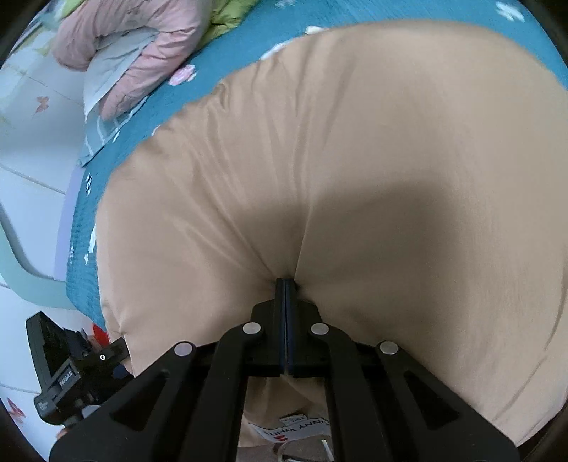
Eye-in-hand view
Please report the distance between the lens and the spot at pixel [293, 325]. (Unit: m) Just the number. 0.082
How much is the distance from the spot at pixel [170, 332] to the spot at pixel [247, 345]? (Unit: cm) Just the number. 8.4
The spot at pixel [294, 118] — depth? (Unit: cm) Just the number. 12.7
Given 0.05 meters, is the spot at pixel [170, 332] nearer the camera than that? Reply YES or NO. NO.
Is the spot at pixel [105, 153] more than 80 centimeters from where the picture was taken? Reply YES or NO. NO.
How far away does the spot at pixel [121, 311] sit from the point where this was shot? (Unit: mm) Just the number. 135
